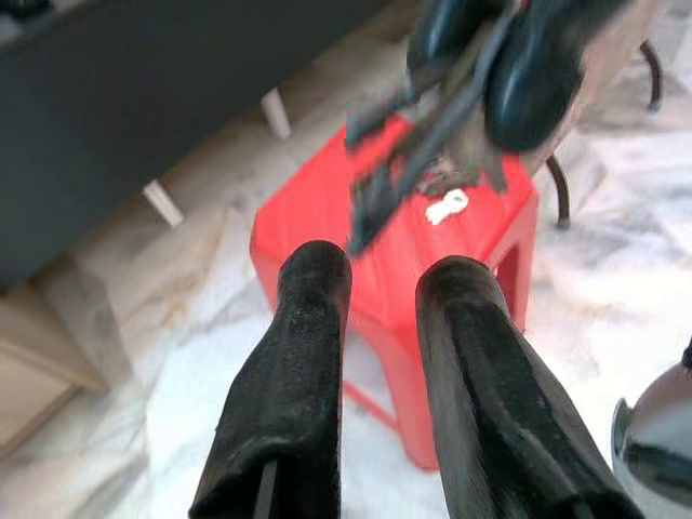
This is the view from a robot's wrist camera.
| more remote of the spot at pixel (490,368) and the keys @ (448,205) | the keys @ (448,205) |
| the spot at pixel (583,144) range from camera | 42.6 inches |
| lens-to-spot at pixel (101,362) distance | 37.8 inches |
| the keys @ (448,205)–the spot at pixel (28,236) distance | 31.5 inches |
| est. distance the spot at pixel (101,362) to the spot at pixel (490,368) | 42.7 inches |
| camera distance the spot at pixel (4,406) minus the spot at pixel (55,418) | -5.3 inches |
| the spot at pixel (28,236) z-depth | 32.7 inches |
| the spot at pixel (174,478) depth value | 31.6 inches |
